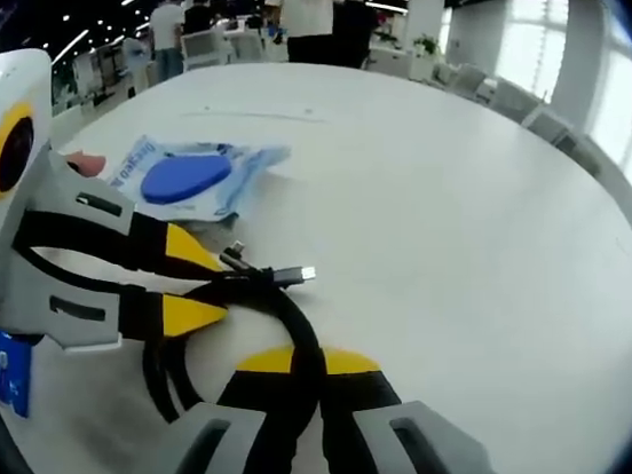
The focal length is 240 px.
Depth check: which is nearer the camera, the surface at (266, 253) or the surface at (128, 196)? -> The surface at (266, 253)
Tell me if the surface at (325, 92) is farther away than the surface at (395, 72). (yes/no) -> No
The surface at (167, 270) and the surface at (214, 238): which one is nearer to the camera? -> The surface at (167, 270)
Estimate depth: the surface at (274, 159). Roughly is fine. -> Around 8 in
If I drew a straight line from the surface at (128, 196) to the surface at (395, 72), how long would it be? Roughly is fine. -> Around 114 in
